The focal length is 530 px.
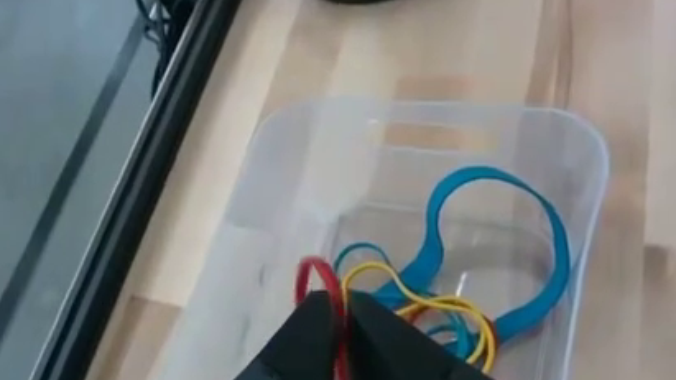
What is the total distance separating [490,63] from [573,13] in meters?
0.053

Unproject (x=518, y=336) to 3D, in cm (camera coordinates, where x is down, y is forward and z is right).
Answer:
(6.4, 23.7, 7.9)

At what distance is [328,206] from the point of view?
0.304m

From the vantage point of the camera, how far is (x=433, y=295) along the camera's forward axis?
0.832 ft

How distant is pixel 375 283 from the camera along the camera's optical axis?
268 mm

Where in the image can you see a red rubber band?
(316, 273)

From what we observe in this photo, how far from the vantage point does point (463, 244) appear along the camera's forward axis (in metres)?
0.268

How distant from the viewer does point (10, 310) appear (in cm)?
147.9

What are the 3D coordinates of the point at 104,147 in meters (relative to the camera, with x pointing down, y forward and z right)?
(-0.141, 1.693, -0.766)

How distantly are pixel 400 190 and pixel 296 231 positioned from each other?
62mm

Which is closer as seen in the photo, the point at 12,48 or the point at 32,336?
the point at 32,336

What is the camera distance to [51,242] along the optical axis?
156.2 centimetres

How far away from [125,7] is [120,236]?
6.487ft

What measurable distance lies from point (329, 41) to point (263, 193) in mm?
118

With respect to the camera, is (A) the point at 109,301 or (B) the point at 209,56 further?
(B) the point at 209,56

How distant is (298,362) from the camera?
7.2 cm

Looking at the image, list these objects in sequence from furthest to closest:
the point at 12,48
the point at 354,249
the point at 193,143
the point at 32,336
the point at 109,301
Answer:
the point at 12,48 → the point at 32,336 → the point at 193,143 → the point at 109,301 → the point at 354,249

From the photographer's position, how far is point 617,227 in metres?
0.254
